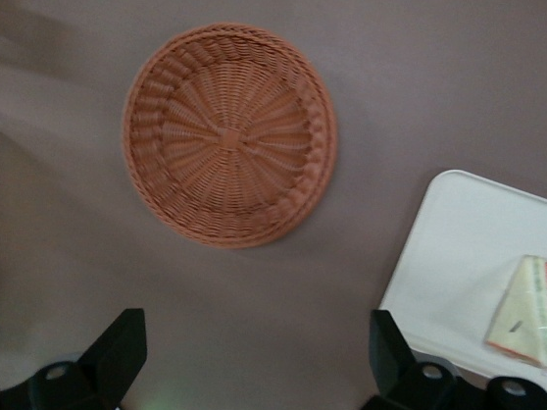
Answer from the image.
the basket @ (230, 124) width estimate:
28.9 centimetres
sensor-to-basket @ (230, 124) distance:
53.6 centimetres
